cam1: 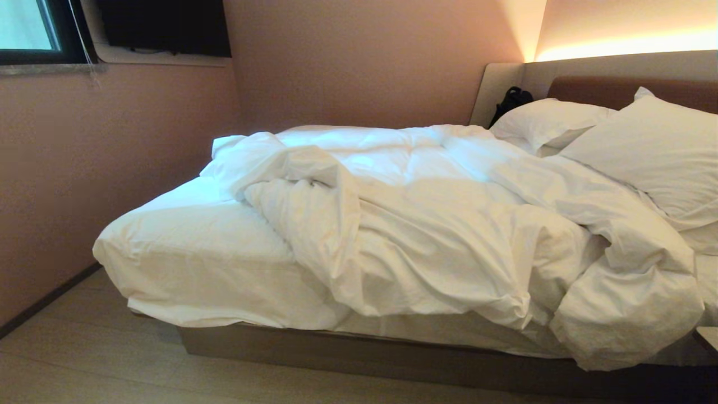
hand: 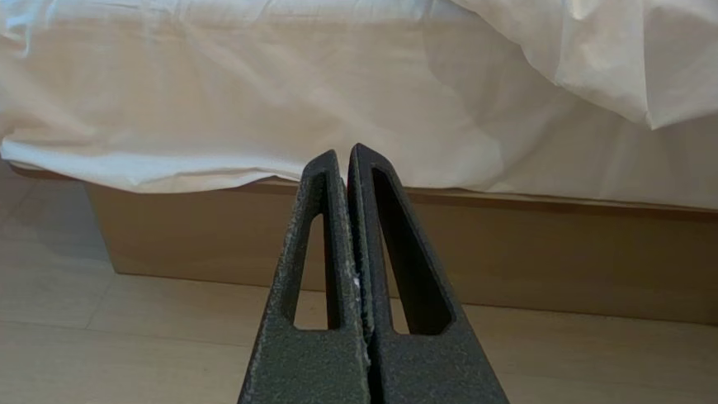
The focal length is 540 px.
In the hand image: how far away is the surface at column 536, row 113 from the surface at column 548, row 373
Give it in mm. 440 millimetres
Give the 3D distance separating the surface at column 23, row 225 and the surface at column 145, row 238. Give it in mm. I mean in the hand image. 364 millimetres
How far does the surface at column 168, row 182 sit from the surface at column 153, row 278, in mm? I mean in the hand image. 344 millimetres
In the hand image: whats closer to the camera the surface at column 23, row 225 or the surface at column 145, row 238 the surface at column 145, row 238
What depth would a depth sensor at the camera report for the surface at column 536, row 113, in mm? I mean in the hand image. 653 millimetres
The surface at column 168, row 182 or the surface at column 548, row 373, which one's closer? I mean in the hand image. the surface at column 168, row 182
